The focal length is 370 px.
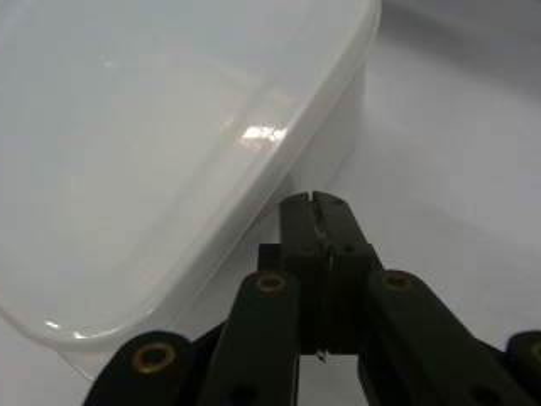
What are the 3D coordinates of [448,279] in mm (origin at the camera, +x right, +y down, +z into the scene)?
(60, 26, 121)

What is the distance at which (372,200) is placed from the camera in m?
0.14

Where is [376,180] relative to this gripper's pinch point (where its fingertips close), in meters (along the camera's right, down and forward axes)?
(0.028, -0.017, 0.025)

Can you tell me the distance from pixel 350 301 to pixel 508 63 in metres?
0.12

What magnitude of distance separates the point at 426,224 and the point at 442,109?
0.05 m

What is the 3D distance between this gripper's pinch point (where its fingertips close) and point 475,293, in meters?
0.06

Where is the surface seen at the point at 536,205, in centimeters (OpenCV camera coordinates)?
(9.0, 0.1, 12.1)

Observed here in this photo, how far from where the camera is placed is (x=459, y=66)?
0.466 ft

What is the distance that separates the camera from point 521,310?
11.3 centimetres

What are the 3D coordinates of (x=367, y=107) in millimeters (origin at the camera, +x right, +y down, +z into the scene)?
(39, -38, 147)

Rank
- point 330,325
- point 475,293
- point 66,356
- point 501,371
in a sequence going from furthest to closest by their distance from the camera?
point 66,356
point 475,293
point 330,325
point 501,371

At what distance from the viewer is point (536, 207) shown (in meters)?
0.12

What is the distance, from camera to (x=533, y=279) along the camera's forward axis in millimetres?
115

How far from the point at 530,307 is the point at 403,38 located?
11.2 centimetres

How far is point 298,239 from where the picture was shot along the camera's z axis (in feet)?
0.27

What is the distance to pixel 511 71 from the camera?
0.14m

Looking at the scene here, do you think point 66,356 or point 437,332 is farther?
point 66,356

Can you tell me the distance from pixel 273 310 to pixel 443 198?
0.303ft

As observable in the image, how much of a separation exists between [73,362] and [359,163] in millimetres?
134

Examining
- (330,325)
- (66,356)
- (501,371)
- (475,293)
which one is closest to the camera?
(501,371)

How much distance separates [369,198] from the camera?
136 millimetres

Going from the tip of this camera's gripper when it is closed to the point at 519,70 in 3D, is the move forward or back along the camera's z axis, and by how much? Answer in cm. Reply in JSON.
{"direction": "forward", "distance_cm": 2.3}

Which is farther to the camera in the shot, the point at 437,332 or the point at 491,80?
the point at 491,80

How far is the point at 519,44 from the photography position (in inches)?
5.45

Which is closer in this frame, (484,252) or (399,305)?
(399,305)

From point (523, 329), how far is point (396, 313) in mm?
80

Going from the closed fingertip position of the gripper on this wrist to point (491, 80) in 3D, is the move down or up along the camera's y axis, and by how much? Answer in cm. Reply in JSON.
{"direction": "up", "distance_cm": 5.5}
